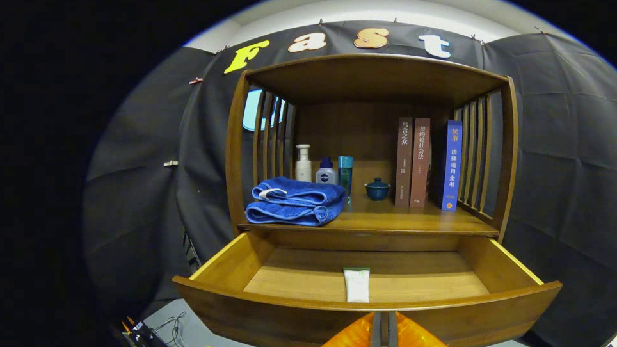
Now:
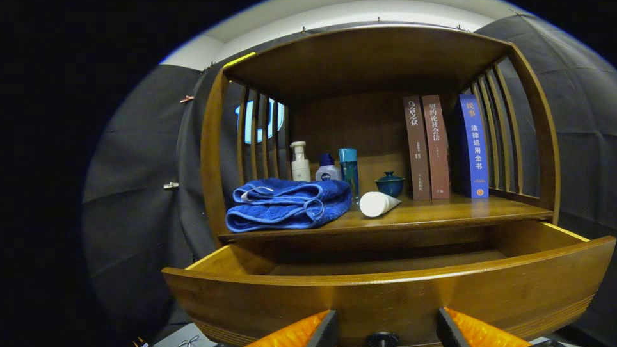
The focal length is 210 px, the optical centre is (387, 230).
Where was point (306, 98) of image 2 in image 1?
[313, 100]
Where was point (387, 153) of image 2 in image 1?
[377, 160]
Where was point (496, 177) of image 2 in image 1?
[466, 192]
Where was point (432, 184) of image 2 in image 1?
[411, 195]
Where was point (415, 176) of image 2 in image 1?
[398, 187]
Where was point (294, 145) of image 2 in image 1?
[300, 147]
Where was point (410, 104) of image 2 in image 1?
[404, 124]
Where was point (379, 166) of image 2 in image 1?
[370, 171]
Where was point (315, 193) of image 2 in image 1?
[320, 198]
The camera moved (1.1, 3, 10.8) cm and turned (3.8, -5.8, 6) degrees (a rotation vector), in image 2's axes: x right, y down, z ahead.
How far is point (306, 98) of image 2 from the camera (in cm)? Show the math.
In image 1: (313, 100)
Lens distortion: too large to triangulate
Depth by eye ≈ 45.9 cm
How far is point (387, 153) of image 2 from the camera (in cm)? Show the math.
In image 1: (377, 160)
Lens distortion: too large to triangulate
Depth by eye ≈ 54.4 cm
